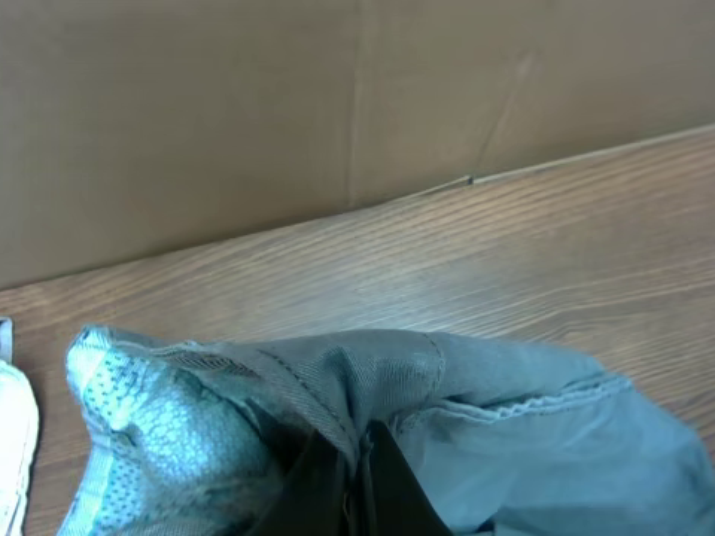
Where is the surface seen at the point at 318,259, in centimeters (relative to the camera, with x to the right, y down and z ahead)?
(-3.8, -0.8, 46.6)

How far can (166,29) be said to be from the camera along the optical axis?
0.259 metres

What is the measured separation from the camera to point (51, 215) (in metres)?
0.372

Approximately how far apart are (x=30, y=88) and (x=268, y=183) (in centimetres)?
18.8

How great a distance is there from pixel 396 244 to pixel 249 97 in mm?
210

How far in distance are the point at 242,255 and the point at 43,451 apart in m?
0.231

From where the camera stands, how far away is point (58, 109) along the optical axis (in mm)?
286

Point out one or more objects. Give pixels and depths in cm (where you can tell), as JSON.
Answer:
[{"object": "shorts", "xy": [475, 402]}, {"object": "cardboard wall", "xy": [176, 121], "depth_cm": 32.2}]

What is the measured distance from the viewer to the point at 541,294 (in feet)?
1.510

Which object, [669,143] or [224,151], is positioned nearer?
[224,151]

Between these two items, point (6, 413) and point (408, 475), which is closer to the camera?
point (408, 475)

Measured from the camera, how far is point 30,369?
417 millimetres

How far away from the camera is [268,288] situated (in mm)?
454

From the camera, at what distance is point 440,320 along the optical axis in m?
0.447

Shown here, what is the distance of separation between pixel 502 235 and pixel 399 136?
0.500 ft

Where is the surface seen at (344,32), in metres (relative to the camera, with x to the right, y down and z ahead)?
(-0.008, -0.145, 0.297)

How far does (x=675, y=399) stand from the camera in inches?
16.74

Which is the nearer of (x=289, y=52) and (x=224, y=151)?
(x=289, y=52)
